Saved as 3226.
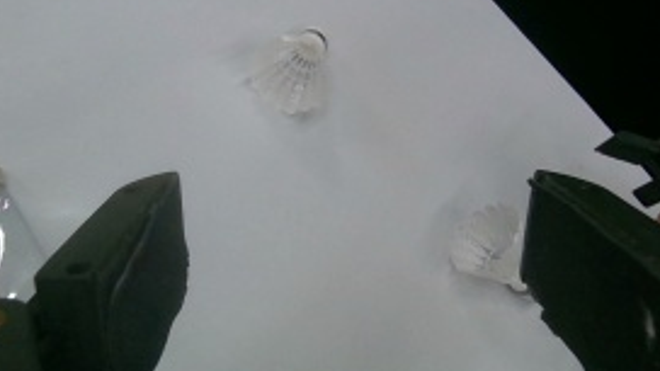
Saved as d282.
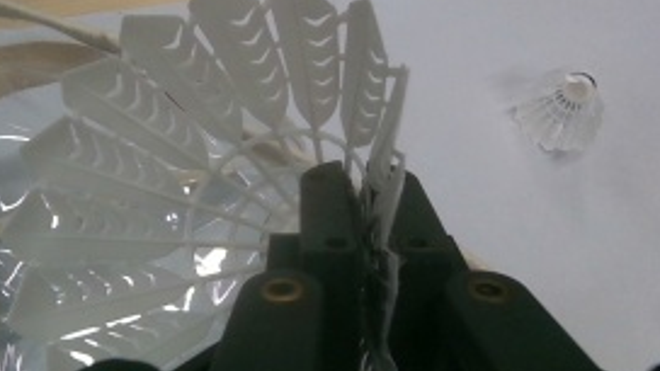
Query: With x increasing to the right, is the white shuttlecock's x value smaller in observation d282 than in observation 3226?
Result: No.
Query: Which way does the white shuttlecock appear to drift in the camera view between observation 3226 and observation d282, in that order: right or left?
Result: Right.
